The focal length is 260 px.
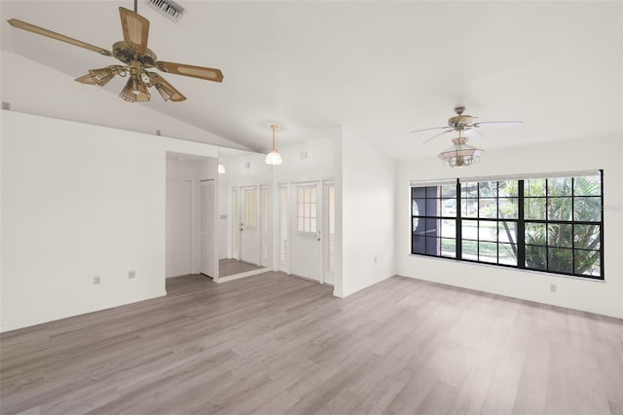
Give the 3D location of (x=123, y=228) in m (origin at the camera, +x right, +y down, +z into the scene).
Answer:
(-3.04, 0.34, 4.25)

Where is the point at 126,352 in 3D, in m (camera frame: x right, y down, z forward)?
(-2.02, 1.58, 2.87)

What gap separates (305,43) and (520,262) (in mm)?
4897

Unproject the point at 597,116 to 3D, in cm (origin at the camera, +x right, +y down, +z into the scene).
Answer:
(364, -116, 335)

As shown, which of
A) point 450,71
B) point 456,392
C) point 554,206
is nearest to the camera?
point 456,392

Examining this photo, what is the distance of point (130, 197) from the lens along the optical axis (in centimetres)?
432

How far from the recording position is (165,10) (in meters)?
2.51

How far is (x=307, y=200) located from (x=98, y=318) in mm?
3944

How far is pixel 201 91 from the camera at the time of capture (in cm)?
415

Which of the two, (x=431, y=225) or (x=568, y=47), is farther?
(x=431, y=225)

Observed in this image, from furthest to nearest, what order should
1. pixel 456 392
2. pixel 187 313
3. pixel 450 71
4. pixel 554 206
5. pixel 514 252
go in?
pixel 514 252 → pixel 554 206 → pixel 187 313 → pixel 450 71 → pixel 456 392

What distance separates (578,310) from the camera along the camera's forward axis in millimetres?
3994

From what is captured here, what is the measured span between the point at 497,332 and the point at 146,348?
13.8 feet

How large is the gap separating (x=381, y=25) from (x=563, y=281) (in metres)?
4.66

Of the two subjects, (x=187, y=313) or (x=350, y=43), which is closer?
(x=350, y=43)

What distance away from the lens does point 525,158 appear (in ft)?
14.6

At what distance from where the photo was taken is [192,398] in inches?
85.2

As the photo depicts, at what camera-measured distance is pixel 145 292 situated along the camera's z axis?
14.6 ft

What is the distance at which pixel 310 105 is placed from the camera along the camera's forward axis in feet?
13.2

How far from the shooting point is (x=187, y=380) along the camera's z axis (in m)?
2.39

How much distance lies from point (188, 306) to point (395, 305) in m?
3.29

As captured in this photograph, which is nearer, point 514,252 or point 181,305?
point 181,305

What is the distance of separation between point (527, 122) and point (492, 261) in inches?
104
